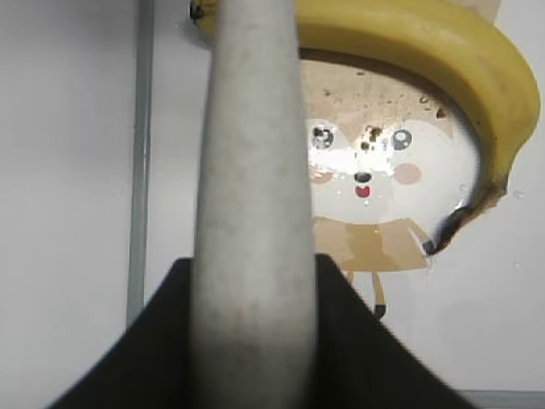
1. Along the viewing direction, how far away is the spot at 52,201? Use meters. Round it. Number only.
0.32
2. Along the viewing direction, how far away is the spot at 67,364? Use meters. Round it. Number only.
0.32
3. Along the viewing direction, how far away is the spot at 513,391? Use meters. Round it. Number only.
0.31
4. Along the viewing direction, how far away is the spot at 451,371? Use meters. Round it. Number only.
0.31
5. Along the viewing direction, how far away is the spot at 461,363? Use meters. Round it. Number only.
0.31
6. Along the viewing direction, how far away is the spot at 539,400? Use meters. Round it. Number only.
0.31
